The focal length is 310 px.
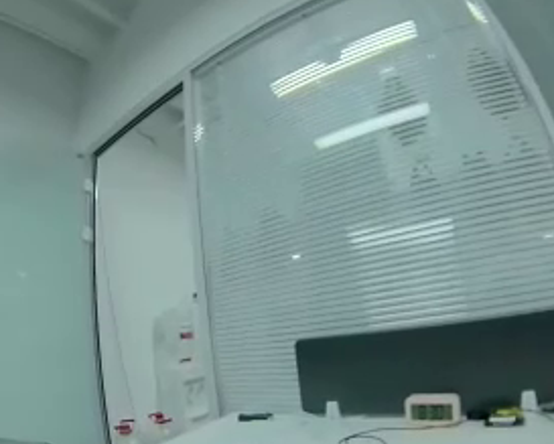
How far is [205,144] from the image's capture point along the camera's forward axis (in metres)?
1.412

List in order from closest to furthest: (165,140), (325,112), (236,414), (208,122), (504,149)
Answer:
(504,149), (236,414), (325,112), (208,122), (165,140)

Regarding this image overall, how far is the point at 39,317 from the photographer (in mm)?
1346

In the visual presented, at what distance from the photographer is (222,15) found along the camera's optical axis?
158.4 centimetres

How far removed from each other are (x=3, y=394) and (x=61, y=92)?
7.038 feet

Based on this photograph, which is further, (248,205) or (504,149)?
(248,205)

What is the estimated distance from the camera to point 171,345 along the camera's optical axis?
2.075m

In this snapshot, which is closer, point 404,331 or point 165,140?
point 404,331

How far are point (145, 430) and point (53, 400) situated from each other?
74.8 cm

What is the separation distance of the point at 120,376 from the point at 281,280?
160.4 cm

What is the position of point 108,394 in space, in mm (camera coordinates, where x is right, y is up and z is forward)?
(-1022, -1002, 1473)

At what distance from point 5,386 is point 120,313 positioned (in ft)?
3.232

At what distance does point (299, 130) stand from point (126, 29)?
1991 millimetres

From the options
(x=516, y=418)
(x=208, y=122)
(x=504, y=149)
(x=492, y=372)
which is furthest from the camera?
(x=208, y=122)

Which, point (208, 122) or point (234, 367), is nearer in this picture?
point (234, 367)

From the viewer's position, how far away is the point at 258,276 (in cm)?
109.4

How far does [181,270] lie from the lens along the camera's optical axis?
8.616 feet

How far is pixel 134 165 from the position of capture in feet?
8.743

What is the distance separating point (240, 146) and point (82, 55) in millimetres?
2117

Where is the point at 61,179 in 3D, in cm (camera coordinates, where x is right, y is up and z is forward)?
(-137.6, 33.8, 175.7)

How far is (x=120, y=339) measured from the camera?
1.926m

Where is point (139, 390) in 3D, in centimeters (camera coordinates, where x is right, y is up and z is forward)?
(-102.0, -120.6, 187.0)

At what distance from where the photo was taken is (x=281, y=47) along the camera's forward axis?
4.466ft
